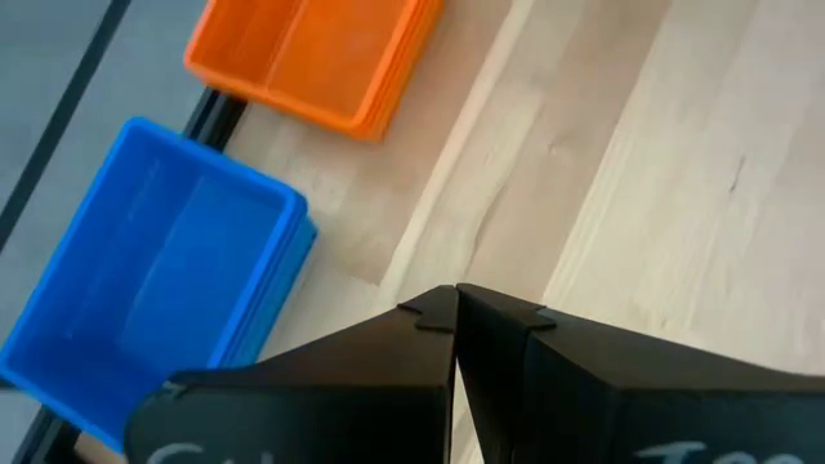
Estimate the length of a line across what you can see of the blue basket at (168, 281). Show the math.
Physical span ≈ 16.1 cm
Edges: (87, 431), (232, 161)
Apparent span = √((232 − 87)² + (431 − 161)²) = 306 px
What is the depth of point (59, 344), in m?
0.252
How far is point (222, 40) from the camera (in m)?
0.256
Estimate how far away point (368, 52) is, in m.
0.292
